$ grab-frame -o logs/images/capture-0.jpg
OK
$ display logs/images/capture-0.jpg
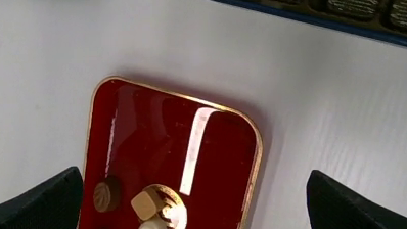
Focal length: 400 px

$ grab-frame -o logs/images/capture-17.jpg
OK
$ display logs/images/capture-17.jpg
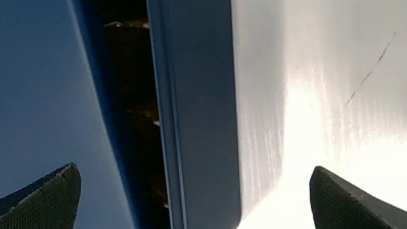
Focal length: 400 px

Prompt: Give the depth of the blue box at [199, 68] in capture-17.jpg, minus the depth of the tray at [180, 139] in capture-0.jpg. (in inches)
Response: -7.0 inches

